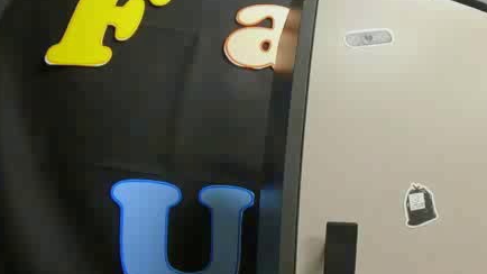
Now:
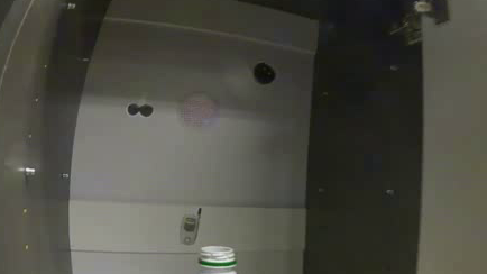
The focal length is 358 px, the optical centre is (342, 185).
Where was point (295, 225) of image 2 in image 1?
hidden
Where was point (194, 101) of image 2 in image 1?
hidden
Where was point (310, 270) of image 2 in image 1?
hidden
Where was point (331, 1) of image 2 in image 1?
hidden
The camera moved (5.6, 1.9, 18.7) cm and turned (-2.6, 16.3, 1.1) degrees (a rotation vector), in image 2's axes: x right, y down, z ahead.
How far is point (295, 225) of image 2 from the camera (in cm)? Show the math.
Match in image 1: hidden, so can't triangulate
Estimated depth ≈ 55.9 cm
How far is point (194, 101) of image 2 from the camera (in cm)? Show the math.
Match in image 1: hidden, so can't triangulate
Estimated depth ≈ 48.3 cm
